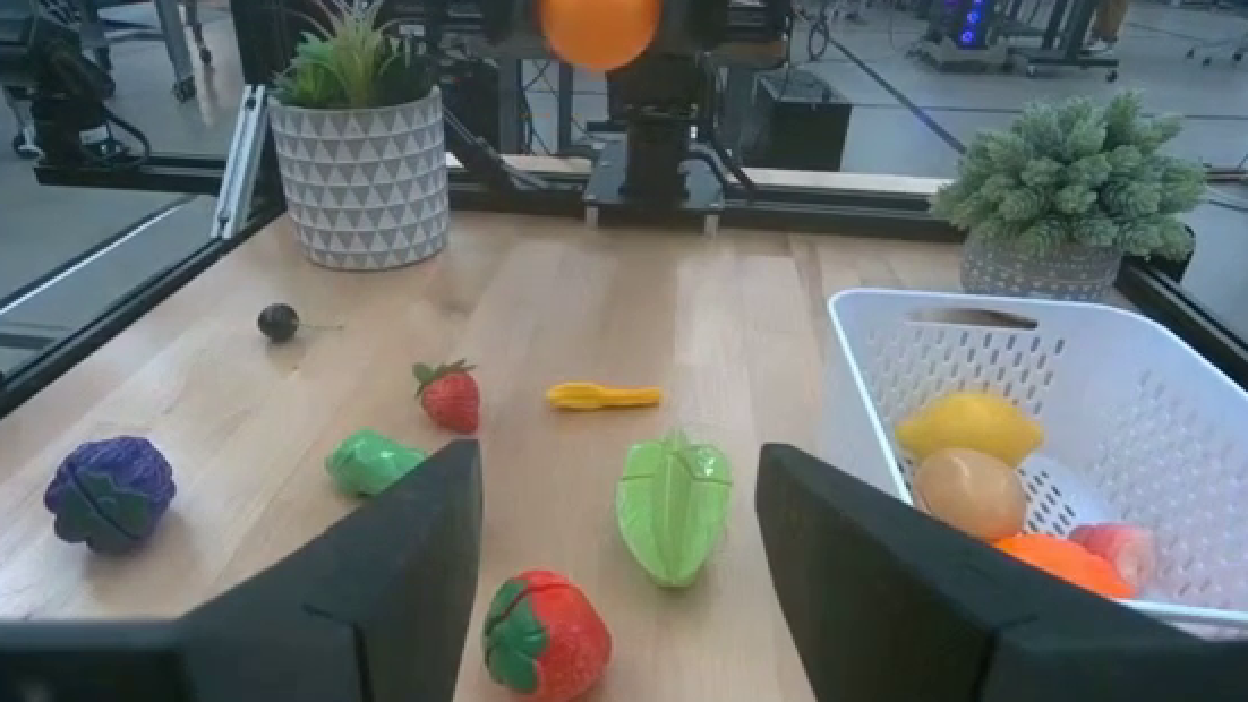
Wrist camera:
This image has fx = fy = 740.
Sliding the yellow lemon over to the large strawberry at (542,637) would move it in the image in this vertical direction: down.
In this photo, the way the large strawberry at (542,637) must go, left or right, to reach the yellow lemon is right.
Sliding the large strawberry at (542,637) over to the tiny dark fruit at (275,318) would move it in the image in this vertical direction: up.
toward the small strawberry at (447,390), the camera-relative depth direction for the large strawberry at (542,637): farther
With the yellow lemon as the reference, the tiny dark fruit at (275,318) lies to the left in the picture.
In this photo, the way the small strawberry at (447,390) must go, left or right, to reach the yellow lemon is right.
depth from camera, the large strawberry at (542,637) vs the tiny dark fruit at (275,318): closer
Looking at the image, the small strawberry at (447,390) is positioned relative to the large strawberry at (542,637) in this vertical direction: up.
